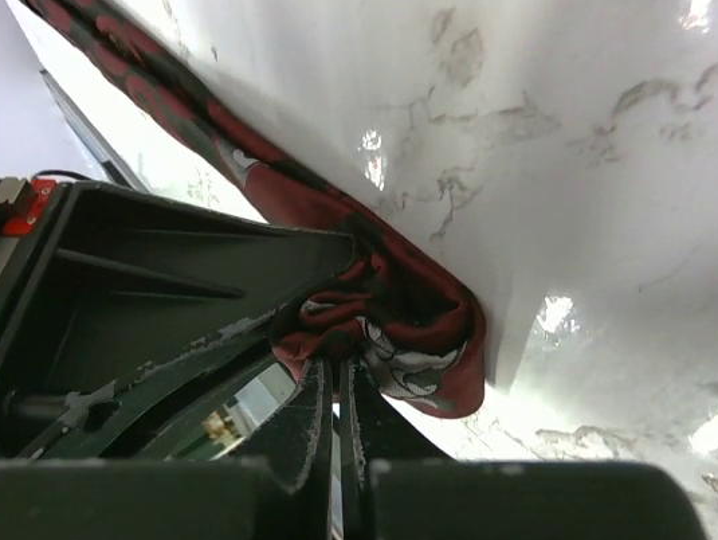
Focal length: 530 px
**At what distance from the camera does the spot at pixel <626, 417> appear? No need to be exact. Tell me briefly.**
That's 109mm.

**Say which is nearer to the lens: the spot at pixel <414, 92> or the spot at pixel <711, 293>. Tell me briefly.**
Closer: the spot at pixel <711, 293>

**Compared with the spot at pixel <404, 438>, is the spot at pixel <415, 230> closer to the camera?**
no

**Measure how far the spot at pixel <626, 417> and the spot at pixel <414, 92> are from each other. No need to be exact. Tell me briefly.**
It comes to 80mm.

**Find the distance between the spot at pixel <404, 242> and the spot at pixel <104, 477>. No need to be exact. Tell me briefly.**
Around 117mm.

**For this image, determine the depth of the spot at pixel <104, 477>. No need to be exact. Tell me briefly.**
About 32mm from the camera.

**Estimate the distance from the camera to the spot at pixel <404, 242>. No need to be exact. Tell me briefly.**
The spot at pixel <404, 242> sits about 143mm away.

